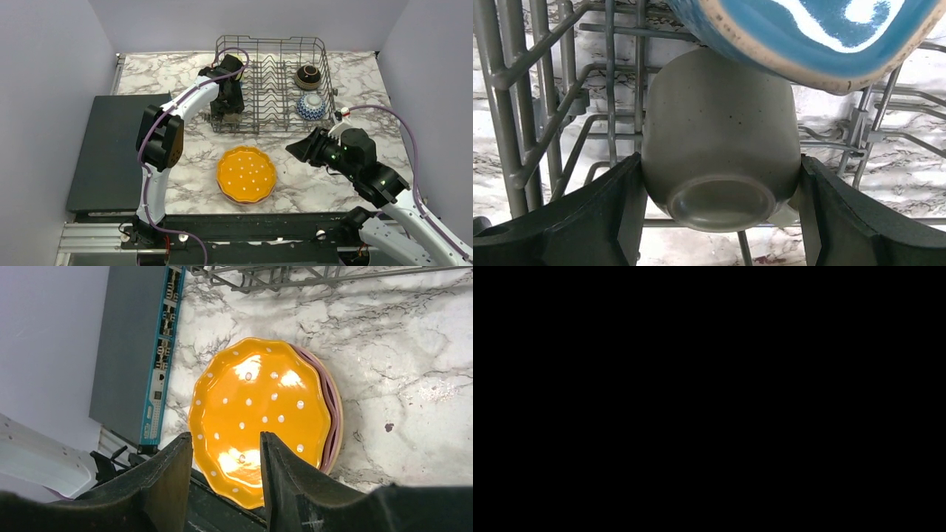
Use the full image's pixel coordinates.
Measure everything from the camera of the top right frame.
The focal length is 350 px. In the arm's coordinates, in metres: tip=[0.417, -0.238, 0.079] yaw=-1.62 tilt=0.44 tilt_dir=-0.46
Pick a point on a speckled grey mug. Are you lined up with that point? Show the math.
Speckled grey mug: pixel (718, 144)
Where the gripper would land: (723, 164)
Gap right in the picture ≈ -0.005 m
Gap up in the picture ≈ 0.025 m
Picture right, in the arm's axes = (cos(yaw), sin(yaw)) = (cos(-1.62), sin(-1.62)) = (-0.049, -0.999)
Picture up, in the arm's axes = (-sin(yaw), cos(yaw)) = (0.999, -0.049)
Move = gap right × picture right + gap up × picture up = -0.005 × (-0.049, -0.999) + 0.025 × (0.999, -0.049) = (0.025, 0.004) m
Target = tip + move = (0.417, -0.238) + (0.025, 0.004) = (0.442, -0.234) m
Length of the move = √(0.025² + 0.004²) = 0.025 m
Lined up (within 0.02 m)? 0.025 ≥ 0.02, so no
